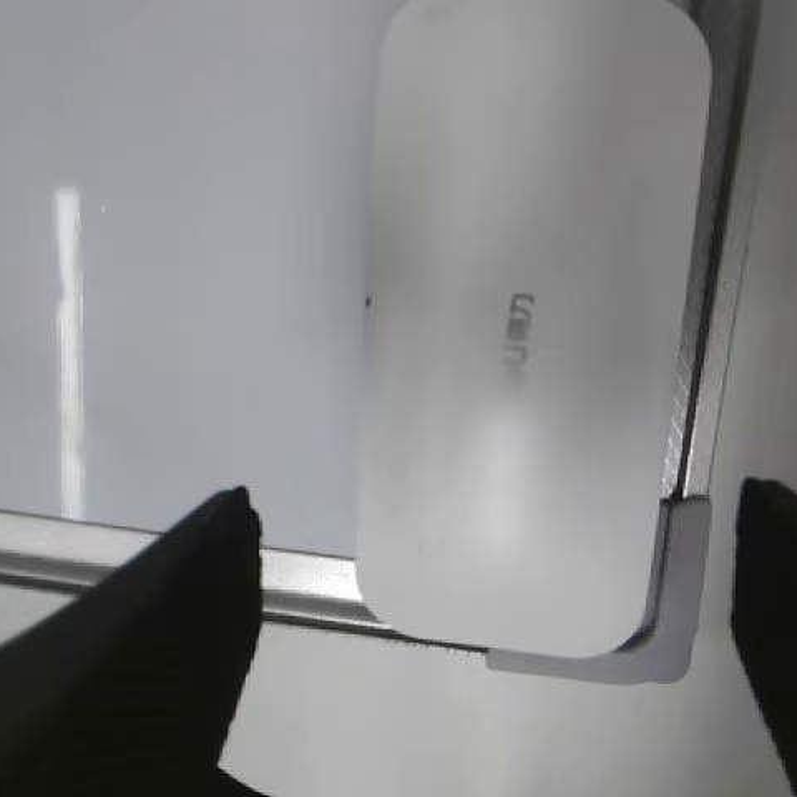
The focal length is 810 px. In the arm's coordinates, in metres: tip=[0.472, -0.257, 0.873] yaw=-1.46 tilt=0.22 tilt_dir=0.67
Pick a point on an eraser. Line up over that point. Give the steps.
Eraser: at (522, 316)
Where the gripper would land: (517, 432)
Offset right in the image: about 0.001 m
Offset up in the image: about 0.024 m
Image right, in the arm's axes = (cos(yaw), sin(yaw)) = (cos(-1.46), sin(-1.46)) = (0.111, -0.994)
Image up, in the arm's axes = (-sin(yaw), cos(yaw)) = (0.994, 0.111)
Move = offset right * image right + offset up * image up = 0.001 * (0.111, -0.994) + 0.024 * (0.994, 0.111) = (0.024, 0.002) m
New position = tip + move = (0.472, -0.257) + (0.024, 0.002) = (0.496, -0.255) m
Distance to move = sqrt(0.024^2 + 0.002^2) = 0.024 m
Lined up before moving (within 0.02 m)? 0.024 >= 0.02, so no
